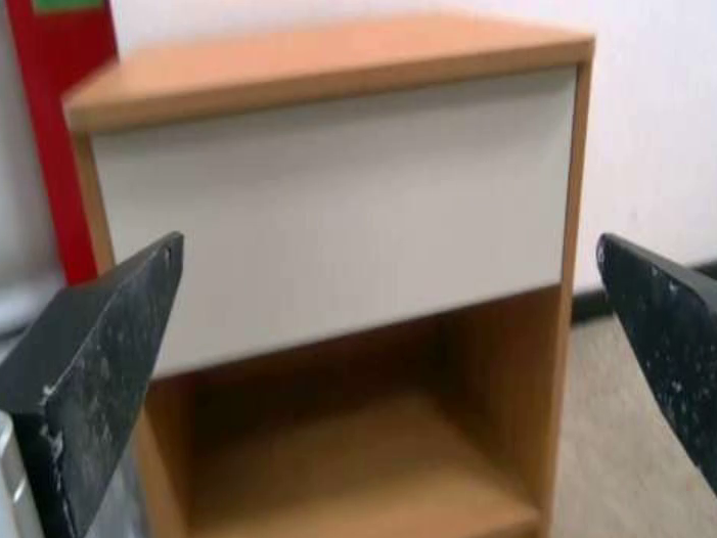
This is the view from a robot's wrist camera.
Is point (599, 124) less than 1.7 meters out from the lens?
yes
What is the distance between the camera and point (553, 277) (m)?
0.447
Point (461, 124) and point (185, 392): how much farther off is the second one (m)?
0.224
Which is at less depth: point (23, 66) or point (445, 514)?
point (445, 514)
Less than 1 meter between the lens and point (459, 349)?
yes
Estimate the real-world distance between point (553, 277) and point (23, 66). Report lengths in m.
0.767
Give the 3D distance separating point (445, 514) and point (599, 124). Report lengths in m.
0.576
